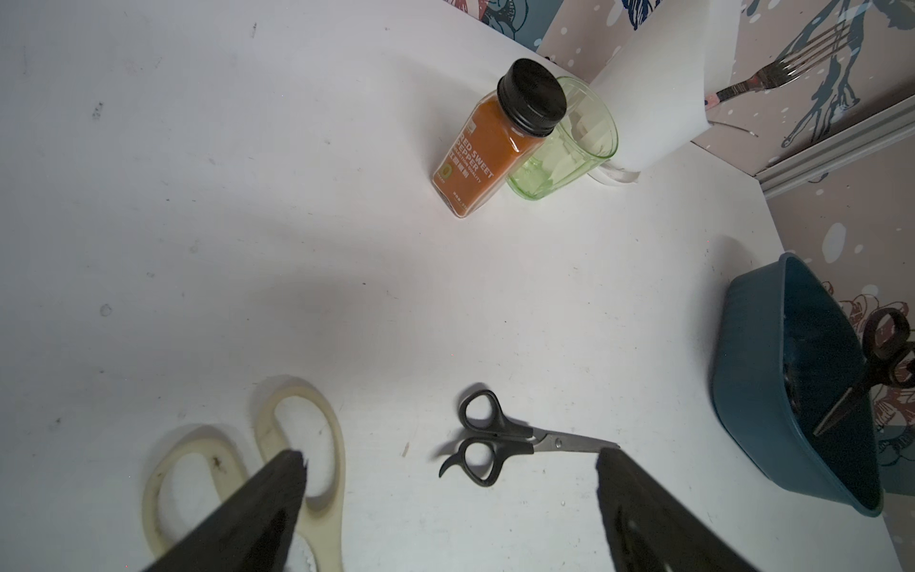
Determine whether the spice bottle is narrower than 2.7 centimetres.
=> No
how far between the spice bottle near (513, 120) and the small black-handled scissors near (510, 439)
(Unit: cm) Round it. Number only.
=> 20
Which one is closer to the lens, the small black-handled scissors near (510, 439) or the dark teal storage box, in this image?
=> small black-handled scissors
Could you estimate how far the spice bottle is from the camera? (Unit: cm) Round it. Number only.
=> 19
